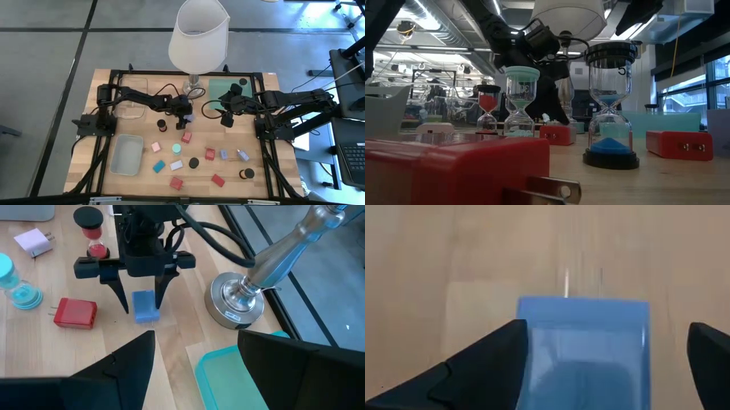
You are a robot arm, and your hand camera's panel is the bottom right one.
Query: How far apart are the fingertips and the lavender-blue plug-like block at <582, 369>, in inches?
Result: 0.6 inches from the fingertips.
